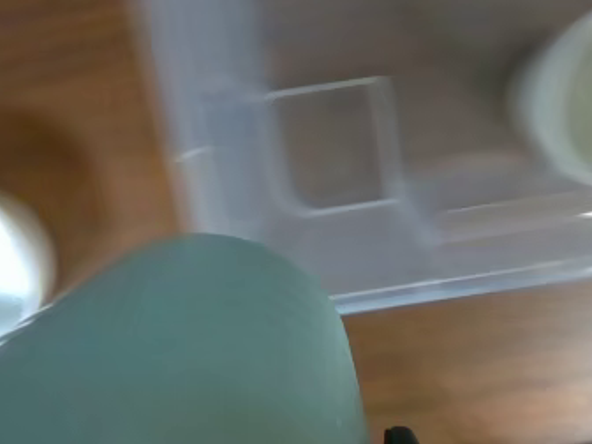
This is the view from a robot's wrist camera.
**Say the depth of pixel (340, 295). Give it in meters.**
Roughly 0.374 meters from the viewpoint.

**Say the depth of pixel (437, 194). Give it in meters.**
Roughly 0.354 meters from the viewpoint.

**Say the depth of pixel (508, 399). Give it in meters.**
Roughly 0.381 meters from the viewpoint.

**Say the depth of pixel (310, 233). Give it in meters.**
Roughly 0.367 meters from the viewpoint.

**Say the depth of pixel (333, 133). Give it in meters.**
Roughly 0.352 meters from the viewpoint.

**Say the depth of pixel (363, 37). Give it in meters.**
Roughly 0.338 meters from the viewpoint.

